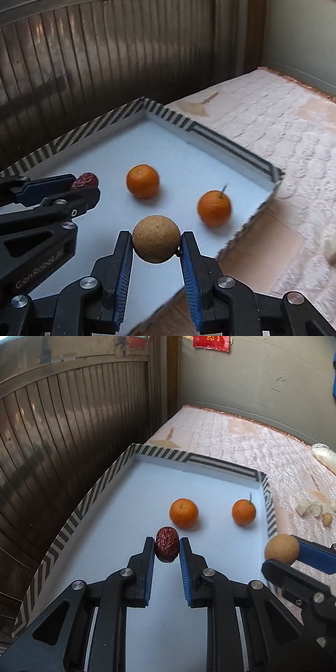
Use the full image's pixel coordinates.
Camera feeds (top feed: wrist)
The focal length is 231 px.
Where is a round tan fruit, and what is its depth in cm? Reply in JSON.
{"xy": [156, 239], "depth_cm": 10.9}
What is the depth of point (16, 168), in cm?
24.2
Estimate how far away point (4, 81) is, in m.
0.277
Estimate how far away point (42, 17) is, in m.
0.258
